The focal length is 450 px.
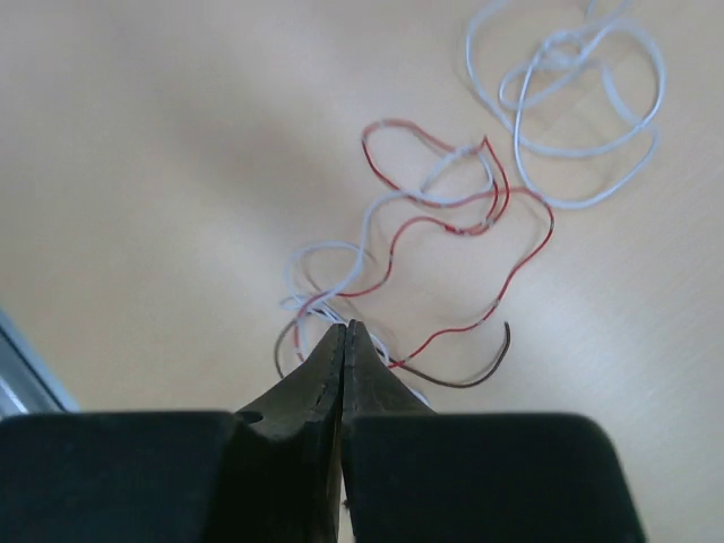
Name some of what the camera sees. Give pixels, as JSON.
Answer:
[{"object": "brown cable", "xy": [462, 386]}, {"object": "red cable", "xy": [528, 260]}]

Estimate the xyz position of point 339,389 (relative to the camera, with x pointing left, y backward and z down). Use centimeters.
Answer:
(0.5, -9.0, 2.3)

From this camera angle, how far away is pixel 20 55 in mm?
274

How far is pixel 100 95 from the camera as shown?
26.7 cm

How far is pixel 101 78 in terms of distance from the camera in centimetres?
26.6

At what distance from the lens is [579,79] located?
225 mm

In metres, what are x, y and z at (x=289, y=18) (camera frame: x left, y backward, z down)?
(0.042, -0.247, -0.143)

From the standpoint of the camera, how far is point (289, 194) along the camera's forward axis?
0.250 m

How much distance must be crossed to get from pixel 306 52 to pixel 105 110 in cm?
12.7

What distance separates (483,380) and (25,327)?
0.282 metres

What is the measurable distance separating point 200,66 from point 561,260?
228 mm

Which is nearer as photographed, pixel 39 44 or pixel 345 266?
pixel 345 266

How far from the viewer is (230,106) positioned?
0.833ft

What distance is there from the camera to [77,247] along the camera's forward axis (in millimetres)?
272

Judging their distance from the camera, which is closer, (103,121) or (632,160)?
(632,160)

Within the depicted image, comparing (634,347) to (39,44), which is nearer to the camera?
(634,347)

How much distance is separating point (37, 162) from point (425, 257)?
0.807ft

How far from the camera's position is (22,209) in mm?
277
